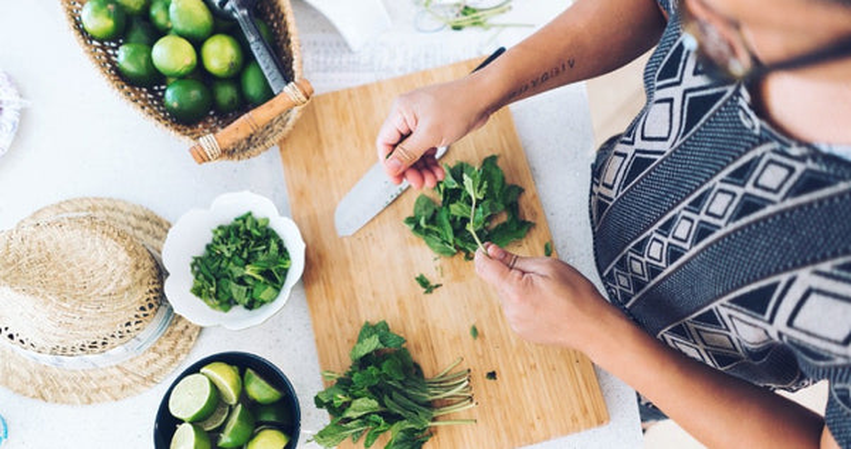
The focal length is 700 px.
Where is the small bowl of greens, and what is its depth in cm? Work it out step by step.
Position in the image: (233, 261)
Endpoints: (169, 300), (294, 224)
Size in the image = √((294 − 169)² + (300 − 224)²) = 146 px
Physical size ≈ 17.0 cm
Depth = focal length × physical size ÷ size in the image = 700 × 17.0 ÷ 146 = 81.5 cm
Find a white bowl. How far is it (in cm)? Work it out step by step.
Position in the image: (199, 240)
Endpoints: (169, 300), (280, 216)
Size in the image = √((280 − 169)² + (300 − 216)²) = 139 px
Physical size ≈ 16.3 cm
Depth = focal length × physical size ÷ size in the image = 700 × 16.3 ÷ 139 = 82.1 cm
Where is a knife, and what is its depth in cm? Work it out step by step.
Position in the image: (376, 189)
Endpoints: (336, 231), (504, 47)
Size in the image = √((504 − 336)² + (231 − 47)²) = 249 px
Physical size ≈ 31.1 cm
Depth = focal length × physical size ÷ size in the image = 700 × 31.1 ÷ 249 = 87.4 cm
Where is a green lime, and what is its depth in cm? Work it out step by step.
Position in the image: (193, 398)
Endpoints: (172, 414), (212, 384)
Size in the image = √((212 − 172)² + (414 − 384)²) = 50 px
Physical size ≈ 5.2 cm
Depth = focal length × physical size ÷ size in the image = 700 × 5.2 ÷ 50 = 72.8 cm
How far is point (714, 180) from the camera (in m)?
0.594
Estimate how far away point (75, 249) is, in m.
0.726
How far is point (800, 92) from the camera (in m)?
0.502
